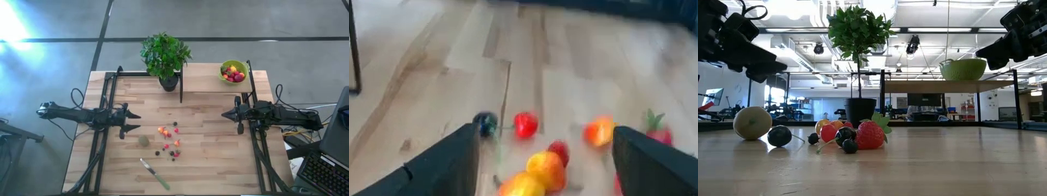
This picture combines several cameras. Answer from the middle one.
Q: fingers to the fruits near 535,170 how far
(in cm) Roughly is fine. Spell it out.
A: seventeen centimetres
